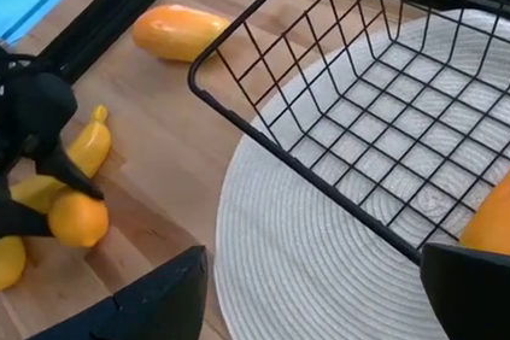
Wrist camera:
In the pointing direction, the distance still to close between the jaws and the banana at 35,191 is 27 cm.
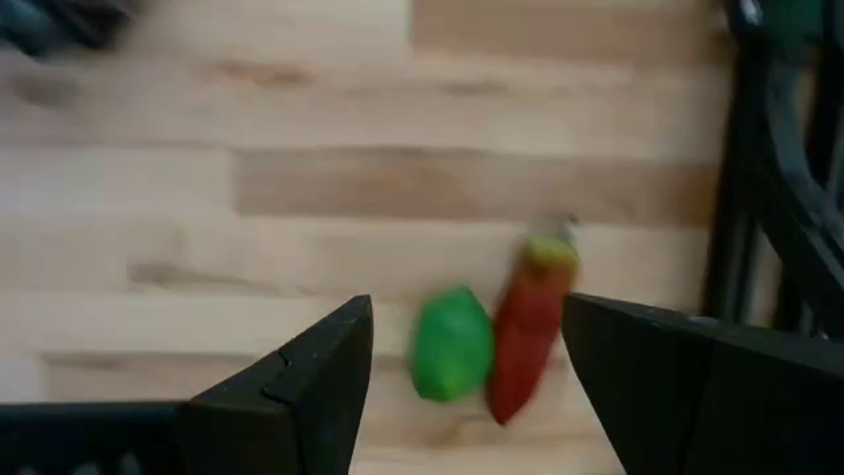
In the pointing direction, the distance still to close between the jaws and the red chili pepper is 12 cm.
